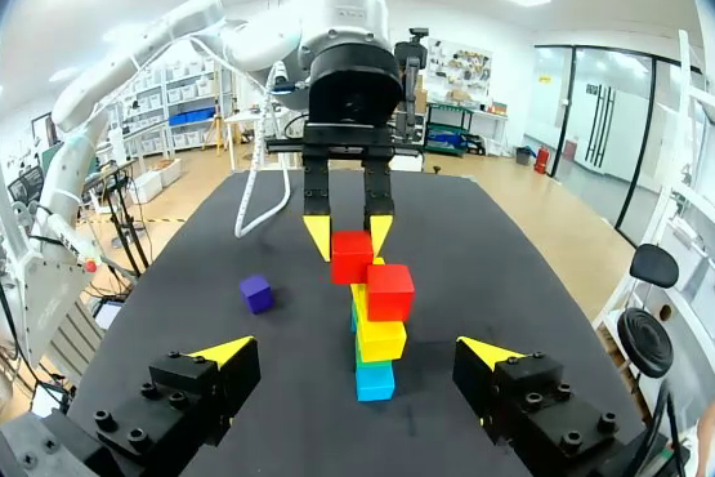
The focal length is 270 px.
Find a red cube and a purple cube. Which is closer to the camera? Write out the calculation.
Red cube: at (390, 290), depth ≈ 17.9 cm
Purple cube: at (257, 290), depth ≈ 28.9 cm
Depths: 17.9 < 28.9
Closer to the camera: red cube
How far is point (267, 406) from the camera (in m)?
0.205
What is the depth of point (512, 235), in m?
0.479
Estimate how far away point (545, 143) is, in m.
3.598
